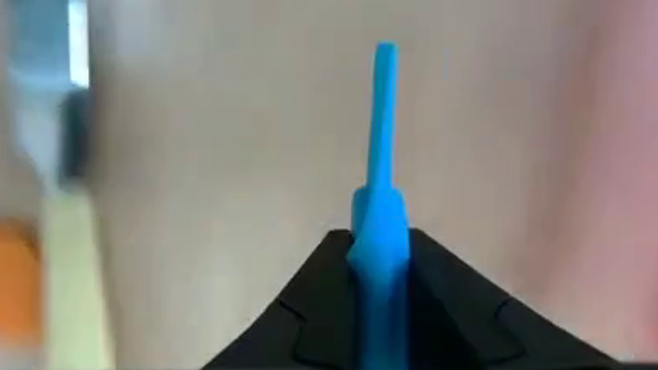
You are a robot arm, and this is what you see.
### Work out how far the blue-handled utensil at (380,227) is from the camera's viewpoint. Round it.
9 centimetres from the camera.

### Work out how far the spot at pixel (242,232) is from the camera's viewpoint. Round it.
15 centimetres from the camera.

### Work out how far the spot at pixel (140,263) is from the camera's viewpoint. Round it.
14 centimetres from the camera.

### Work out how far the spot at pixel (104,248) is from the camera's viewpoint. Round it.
14 centimetres from the camera.

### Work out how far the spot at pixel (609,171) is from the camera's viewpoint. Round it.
16 centimetres from the camera.

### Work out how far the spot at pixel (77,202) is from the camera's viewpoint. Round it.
14 centimetres from the camera.

